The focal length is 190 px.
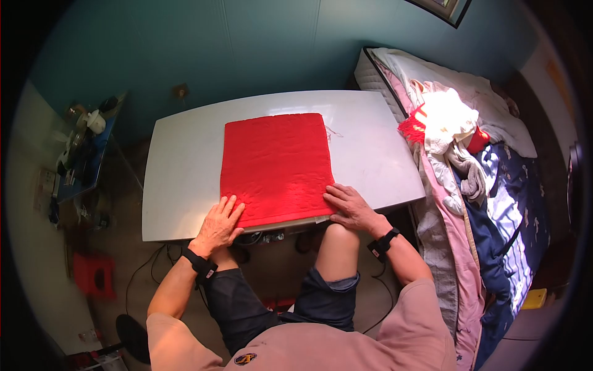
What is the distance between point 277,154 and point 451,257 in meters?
0.659

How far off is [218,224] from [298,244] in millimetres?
523

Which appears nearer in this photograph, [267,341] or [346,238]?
[267,341]

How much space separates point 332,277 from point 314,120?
1.573 feet

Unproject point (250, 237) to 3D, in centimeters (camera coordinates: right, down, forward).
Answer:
(-17.1, 19.3, 72.6)

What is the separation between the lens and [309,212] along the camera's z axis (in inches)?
19.96

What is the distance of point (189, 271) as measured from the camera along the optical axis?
0.326 meters

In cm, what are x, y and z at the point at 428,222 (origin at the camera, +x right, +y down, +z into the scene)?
(47.8, 11.9, 53.5)

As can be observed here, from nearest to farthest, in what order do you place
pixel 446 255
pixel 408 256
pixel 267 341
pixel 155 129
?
pixel 267 341
pixel 408 256
pixel 446 255
pixel 155 129

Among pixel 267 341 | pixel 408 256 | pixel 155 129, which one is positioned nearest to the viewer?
pixel 267 341

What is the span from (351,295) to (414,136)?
1.776ft

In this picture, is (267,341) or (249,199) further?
(249,199)

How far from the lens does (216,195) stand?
0.517 m

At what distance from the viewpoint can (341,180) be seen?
21.72 inches

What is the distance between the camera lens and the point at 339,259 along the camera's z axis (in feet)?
1.508

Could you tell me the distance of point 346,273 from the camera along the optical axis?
17.80 inches

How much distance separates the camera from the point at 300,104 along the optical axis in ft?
5.198

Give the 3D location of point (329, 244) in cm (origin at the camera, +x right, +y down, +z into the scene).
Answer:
(9.6, 14.7, 48.0)

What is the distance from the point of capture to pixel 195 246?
37.4 cm

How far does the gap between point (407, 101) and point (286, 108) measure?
1158 mm

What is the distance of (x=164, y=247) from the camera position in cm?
81.7

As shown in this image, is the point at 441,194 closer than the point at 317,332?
No

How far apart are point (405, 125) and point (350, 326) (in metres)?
0.688
